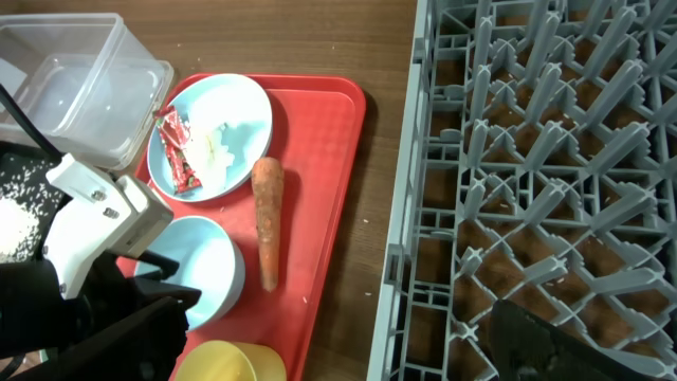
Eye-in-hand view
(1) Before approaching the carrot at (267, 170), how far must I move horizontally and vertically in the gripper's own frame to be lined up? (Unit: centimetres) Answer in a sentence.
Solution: It's 7.6 centimeters left and 6.7 centimeters down in the gripper's frame.
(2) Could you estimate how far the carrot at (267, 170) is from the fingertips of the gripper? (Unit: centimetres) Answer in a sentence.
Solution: I estimate 29.7 centimeters.
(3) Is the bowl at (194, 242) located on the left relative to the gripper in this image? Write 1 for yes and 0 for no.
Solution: 1
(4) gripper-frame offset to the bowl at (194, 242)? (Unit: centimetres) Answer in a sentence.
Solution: In the end effector's own frame, reaching the bowl at (194, 242) takes a move of 16.5 centimeters left, 15.0 centimeters down and 26.2 centimeters forward.
